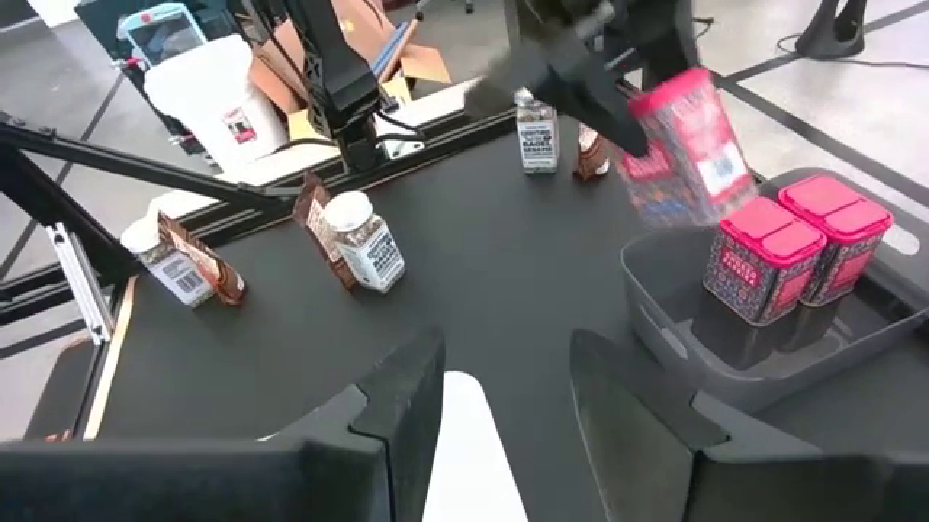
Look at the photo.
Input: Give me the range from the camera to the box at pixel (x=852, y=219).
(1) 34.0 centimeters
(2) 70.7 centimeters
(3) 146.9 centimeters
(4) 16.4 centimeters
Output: (1) 34.0 centimeters
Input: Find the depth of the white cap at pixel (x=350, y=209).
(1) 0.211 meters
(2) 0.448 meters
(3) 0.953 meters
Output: (2) 0.448 meters
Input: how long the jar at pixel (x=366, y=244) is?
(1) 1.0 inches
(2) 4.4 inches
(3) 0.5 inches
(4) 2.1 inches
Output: (2) 4.4 inches
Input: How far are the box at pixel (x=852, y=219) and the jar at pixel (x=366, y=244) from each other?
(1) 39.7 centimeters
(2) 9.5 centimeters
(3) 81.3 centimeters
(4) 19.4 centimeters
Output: (1) 39.7 centimeters
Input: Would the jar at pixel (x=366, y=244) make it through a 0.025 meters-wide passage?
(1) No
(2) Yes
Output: (1) No
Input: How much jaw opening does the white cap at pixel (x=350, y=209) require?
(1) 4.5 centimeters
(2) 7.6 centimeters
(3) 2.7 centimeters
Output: (1) 4.5 centimeters
